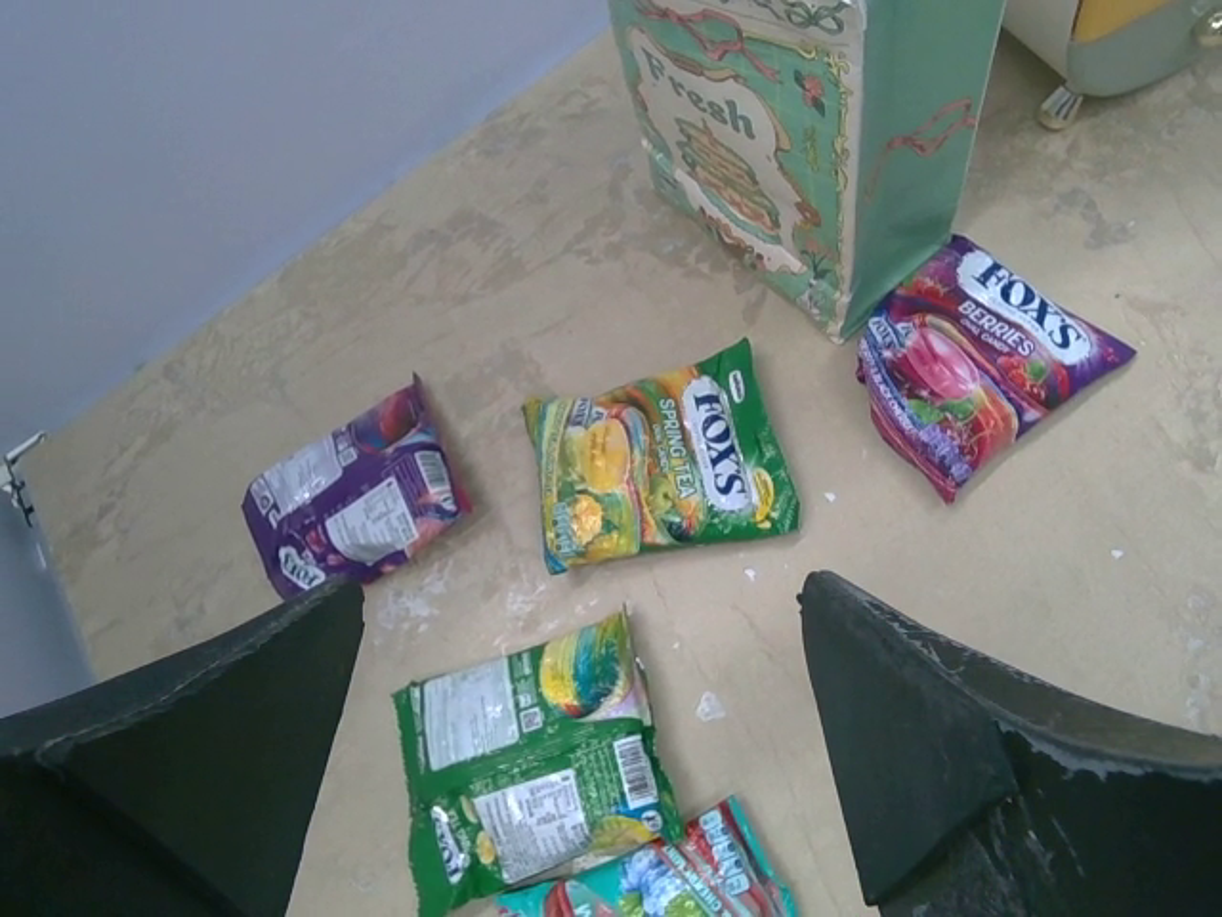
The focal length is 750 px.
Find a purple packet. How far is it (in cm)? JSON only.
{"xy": [350, 507], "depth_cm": 51.1}
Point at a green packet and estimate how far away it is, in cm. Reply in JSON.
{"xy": [531, 765], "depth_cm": 41.6}
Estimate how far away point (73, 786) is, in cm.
6.8
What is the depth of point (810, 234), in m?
0.442
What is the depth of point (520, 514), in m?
0.514
